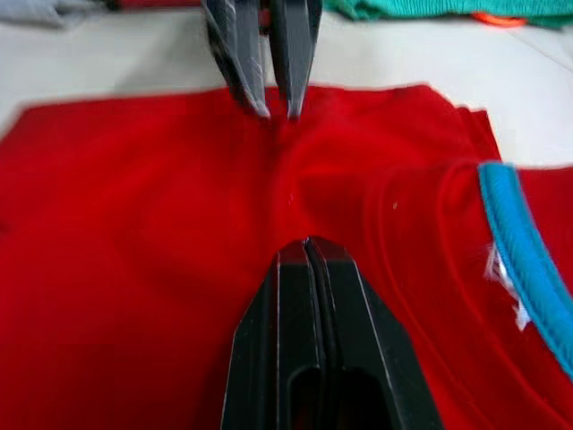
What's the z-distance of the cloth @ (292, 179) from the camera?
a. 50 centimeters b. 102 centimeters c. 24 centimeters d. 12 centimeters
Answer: d
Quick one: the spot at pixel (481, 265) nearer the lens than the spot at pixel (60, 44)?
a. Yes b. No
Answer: a
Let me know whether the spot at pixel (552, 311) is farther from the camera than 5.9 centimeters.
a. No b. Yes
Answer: b
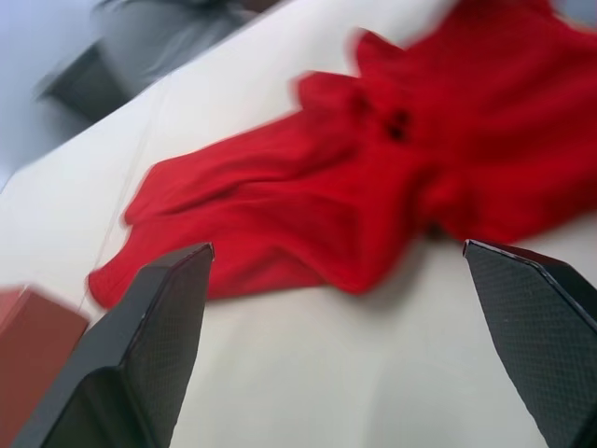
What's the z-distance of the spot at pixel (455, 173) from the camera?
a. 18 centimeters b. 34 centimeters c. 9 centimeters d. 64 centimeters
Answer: a
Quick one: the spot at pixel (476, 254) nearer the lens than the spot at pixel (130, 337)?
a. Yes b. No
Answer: b
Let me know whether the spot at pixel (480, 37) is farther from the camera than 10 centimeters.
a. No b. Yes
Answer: b
